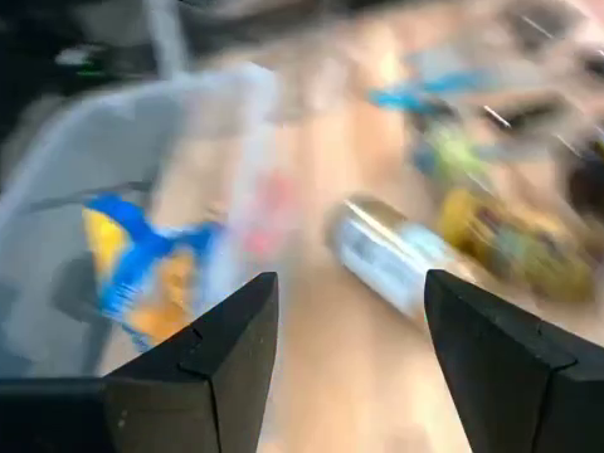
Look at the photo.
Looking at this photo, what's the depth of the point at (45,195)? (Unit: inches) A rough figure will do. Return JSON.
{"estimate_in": 12}
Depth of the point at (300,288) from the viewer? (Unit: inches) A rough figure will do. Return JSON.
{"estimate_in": 14}
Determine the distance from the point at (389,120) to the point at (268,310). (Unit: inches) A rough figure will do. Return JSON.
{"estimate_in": 15}
